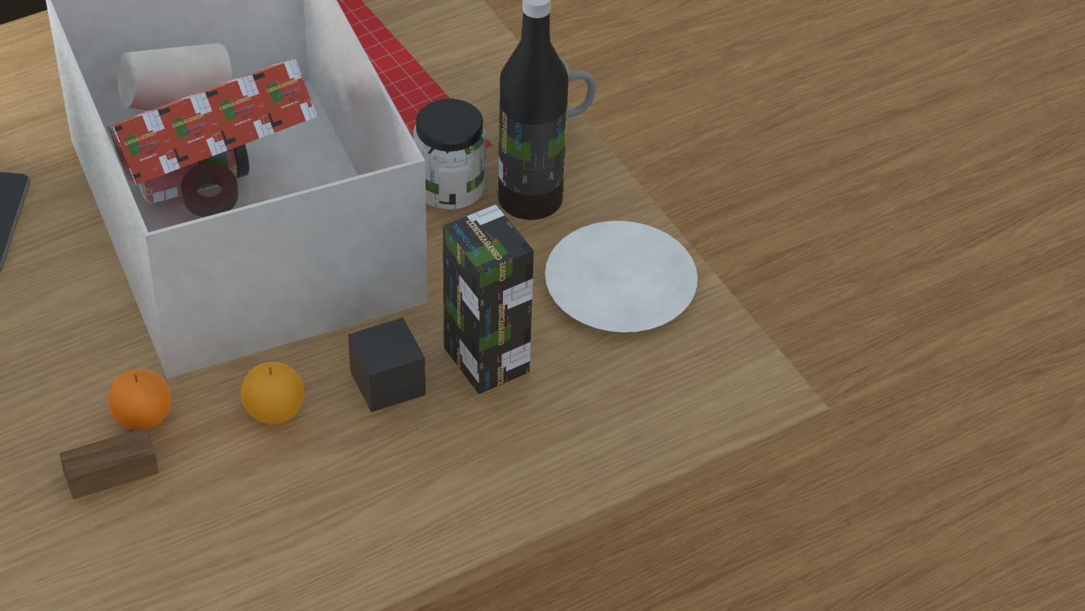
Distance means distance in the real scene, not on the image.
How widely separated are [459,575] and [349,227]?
1.274 ft

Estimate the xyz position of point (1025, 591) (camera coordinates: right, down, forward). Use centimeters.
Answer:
(66.5, 39.3, 300.7)

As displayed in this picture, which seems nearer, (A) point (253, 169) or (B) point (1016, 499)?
(A) point (253, 169)

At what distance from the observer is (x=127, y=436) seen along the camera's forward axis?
2.26 m

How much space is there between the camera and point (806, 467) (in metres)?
3.14

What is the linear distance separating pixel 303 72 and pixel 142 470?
2.050ft

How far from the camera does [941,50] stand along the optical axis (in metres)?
3.77

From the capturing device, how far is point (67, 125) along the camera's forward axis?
2.62 m

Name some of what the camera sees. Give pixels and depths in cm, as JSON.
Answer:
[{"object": "bottle", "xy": [532, 121], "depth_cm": 241.6}, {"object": "cube", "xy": [387, 364], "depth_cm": 229.3}]

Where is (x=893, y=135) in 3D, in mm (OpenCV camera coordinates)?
(581, -282, 3619)

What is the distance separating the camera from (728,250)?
3430mm

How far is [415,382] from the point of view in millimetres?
2325

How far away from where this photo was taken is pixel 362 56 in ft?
7.84

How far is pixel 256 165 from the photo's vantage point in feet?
8.45

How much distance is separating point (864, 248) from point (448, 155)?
45.37 inches

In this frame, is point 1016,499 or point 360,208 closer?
point 360,208

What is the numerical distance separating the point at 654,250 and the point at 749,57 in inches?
52.02

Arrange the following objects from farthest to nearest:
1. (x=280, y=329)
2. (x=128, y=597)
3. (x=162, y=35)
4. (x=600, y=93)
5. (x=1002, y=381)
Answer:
(x=600, y=93), (x=1002, y=381), (x=162, y=35), (x=280, y=329), (x=128, y=597)
